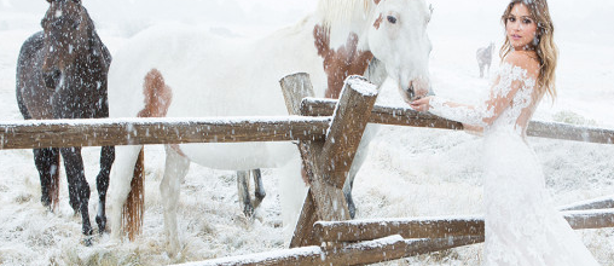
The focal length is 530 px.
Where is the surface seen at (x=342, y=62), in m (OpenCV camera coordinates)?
(0.26, -0.50, 3.78)

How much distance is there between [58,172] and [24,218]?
86 cm

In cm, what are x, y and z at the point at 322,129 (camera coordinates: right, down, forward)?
(7, -1, 247)

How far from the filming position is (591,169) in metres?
9.37

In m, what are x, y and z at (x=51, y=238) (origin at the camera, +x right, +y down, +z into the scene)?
(-2.26, 0.95, 4.94)

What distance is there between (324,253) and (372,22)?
5.89 feet

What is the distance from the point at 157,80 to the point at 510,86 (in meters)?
3.40

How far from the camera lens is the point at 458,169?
10197mm

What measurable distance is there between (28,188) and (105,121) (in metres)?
5.59

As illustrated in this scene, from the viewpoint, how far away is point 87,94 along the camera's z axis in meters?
5.42

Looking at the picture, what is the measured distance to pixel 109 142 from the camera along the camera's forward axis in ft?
6.87

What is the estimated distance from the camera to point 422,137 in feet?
41.6

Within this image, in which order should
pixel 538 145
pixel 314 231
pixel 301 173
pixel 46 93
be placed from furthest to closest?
pixel 538 145 → pixel 46 93 → pixel 301 173 → pixel 314 231

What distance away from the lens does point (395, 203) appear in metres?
6.21

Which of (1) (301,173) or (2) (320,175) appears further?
(1) (301,173)

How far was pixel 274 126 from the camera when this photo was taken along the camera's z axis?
2372mm

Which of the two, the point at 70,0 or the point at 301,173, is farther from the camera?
the point at 70,0

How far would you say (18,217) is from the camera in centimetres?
527

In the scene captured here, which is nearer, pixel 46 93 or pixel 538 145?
pixel 46 93

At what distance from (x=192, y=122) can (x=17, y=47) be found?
81.8 feet

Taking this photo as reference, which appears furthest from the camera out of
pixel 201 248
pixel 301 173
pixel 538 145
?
pixel 538 145

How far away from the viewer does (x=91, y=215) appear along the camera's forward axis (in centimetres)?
595

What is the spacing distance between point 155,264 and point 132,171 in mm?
1241
